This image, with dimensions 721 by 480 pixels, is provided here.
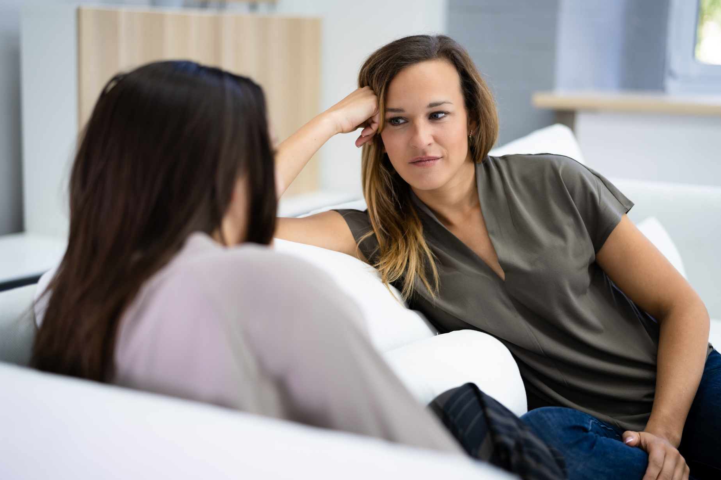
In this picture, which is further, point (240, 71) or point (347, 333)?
point (240, 71)

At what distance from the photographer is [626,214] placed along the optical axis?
137 cm

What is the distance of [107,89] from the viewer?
2.40ft

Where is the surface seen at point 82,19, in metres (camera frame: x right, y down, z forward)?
(-0.92, -0.73, 2.27)

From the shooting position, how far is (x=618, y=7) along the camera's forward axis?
3.46 metres

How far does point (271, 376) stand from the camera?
1.99 ft

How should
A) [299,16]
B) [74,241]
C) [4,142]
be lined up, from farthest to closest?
1. [299,16]
2. [4,142]
3. [74,241]

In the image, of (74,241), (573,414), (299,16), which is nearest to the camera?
(74,241)

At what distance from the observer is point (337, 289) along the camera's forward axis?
620 millimetres

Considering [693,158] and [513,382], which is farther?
[693,158]

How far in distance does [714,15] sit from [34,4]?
10.4 feet

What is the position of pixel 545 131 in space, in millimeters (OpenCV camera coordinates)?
(577, -339, 2126)

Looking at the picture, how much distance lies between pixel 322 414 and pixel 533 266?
2.52 feet

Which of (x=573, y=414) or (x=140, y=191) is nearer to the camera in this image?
(x=140, y=191)

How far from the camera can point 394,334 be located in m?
1.19

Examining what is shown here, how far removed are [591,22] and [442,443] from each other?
3149mm

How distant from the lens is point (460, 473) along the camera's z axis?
0.50 metres

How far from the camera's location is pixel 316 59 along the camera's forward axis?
3432mm

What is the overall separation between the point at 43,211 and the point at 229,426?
218 cm

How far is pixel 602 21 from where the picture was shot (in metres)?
3.36

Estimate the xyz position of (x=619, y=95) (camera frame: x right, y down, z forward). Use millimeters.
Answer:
(1124, -629, 2959)

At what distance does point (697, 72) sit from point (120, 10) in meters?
2.88

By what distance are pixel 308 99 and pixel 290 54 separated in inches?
9.9
